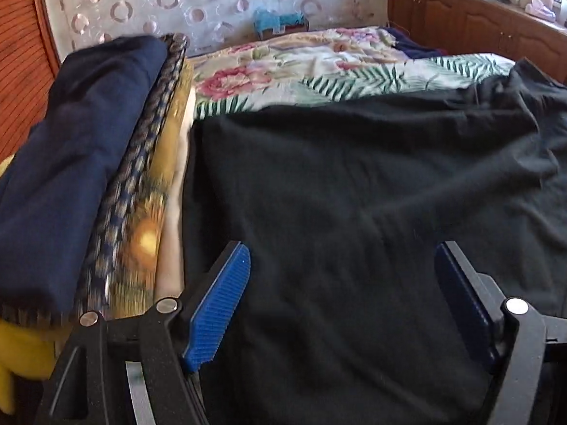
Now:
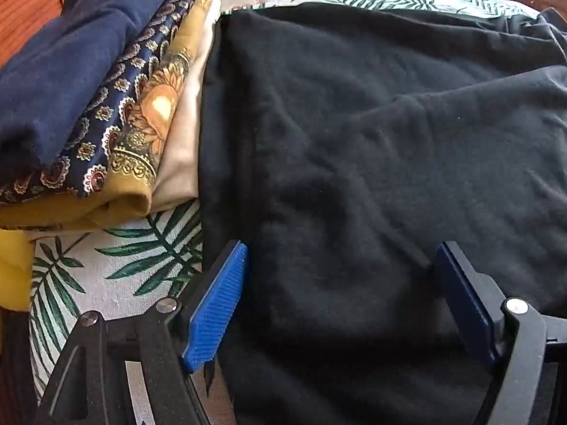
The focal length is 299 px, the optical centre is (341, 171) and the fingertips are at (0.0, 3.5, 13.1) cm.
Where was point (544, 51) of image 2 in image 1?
[513, 124]
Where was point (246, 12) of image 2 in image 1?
[217, 120]
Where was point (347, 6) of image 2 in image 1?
[314, 103]
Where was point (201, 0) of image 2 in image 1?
[174, 110]
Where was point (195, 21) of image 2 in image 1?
[169, 139]
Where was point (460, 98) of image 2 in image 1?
[417, 211]
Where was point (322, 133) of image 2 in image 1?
[289, 263]
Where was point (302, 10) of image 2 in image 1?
[269, 115]
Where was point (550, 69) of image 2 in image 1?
[519, 143]
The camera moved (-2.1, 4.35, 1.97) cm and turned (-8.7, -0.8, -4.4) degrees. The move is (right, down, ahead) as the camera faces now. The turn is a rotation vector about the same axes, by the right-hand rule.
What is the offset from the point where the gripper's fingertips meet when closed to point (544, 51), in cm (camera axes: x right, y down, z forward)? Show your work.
In image 1: (513, 124)
Lens distortion: too large to triangulate
Depth by eye: about 22.0 cm
Right of the camera: about 19.5 cm
Down from the camera: about -11.5 cm
Offset = (right, down, depth) - fingertips = (19.5, -11.5, 22.0) - (0.0, 3.5, 13.1) = (19.5, -15.0, 8.9) cm
Between the fingers? no
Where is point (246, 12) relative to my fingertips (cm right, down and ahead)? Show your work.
In image 1: (217, 120)
Lens distortion: too large to triangulate
Depth by eye: about 20.7 cm
Right of the camera: about -7.6 cm
Down from the camera: about -12.9 cm
Offset = (right, down, depth) - fingertips = (-7.6, -12.9, 20.7) - (0.0, 3.5, 13.1) = (-7.6, -16.4, 7.6) cm
Between the fingers? no
